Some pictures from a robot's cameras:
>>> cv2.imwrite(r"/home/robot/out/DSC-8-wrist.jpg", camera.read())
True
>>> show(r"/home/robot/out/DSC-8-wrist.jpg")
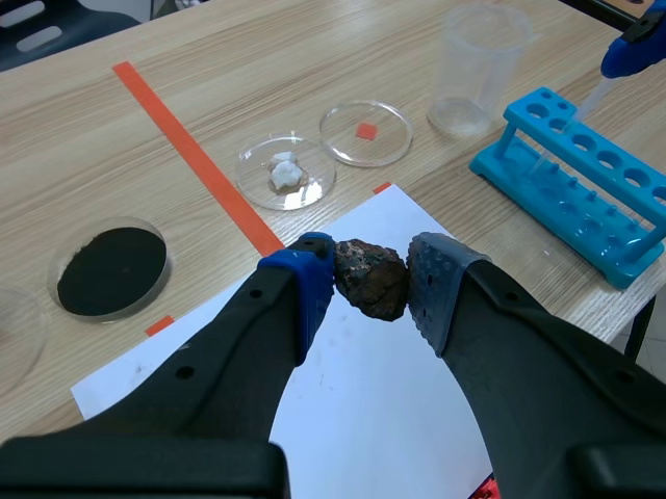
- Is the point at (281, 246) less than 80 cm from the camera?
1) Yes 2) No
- 1)
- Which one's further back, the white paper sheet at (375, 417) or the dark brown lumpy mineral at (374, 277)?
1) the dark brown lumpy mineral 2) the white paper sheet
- 2)
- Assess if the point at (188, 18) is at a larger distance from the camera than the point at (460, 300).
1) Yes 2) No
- 1)
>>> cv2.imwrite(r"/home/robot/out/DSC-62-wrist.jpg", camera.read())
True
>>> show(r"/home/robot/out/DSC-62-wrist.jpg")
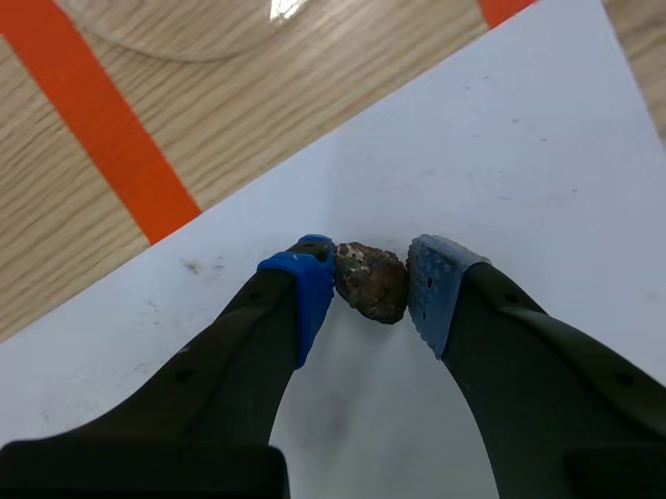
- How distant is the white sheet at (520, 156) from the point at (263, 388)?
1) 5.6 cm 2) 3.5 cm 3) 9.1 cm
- 3)
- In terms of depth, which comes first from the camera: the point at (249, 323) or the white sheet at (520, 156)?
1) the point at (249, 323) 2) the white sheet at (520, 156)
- 1)
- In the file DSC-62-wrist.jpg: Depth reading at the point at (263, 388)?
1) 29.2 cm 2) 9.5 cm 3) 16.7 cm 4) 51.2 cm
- 2)
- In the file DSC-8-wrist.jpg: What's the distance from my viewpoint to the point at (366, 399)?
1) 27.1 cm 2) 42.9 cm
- 1)
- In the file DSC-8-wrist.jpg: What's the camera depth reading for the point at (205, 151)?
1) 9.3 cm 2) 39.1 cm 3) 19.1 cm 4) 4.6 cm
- 2)
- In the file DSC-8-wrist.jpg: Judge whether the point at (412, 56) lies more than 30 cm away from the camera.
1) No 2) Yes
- 2)
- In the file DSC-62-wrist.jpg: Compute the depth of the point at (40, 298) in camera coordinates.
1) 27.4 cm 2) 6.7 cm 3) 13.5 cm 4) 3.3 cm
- 3)
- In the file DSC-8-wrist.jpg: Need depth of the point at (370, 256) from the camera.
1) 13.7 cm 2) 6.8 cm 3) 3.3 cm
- 1)
